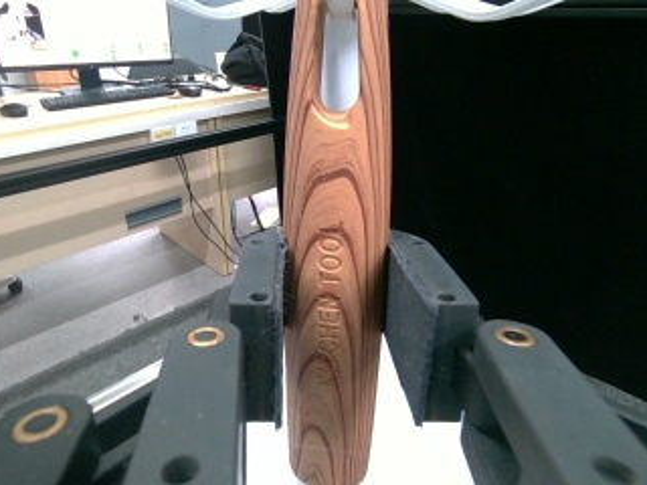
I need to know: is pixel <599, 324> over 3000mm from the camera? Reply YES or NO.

NO

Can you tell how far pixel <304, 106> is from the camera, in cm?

Somewhere near 9.4cm.

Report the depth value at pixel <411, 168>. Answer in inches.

Estimated at 52.6in.

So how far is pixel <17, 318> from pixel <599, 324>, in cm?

About 191.0cm, straight-line.

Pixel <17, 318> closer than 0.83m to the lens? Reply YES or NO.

NO

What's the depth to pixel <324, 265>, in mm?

I'd say 96mm.

